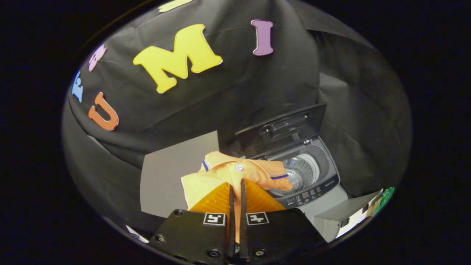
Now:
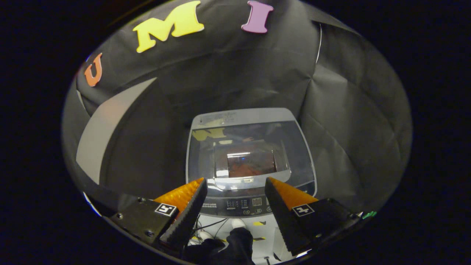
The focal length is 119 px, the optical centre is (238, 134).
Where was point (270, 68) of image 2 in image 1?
[283, 85]
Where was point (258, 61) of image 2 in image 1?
[273, 82]
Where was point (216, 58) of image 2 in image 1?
[241, 85]
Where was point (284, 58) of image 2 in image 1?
[291, 74]
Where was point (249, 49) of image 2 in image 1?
[264, 73]
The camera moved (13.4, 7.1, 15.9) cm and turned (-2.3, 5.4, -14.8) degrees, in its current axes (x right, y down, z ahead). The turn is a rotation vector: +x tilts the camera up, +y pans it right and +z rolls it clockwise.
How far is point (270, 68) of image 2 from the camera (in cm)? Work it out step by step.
Match in image 1: (283, 85)
Lens distortion: too large to triangulate
Depth by eye ≈ 46.3 cm
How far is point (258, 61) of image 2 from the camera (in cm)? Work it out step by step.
Match in image 1: (273, 82)
Lens distortion: too large to triangulate
Depth by eye ≈ 43.7 cm
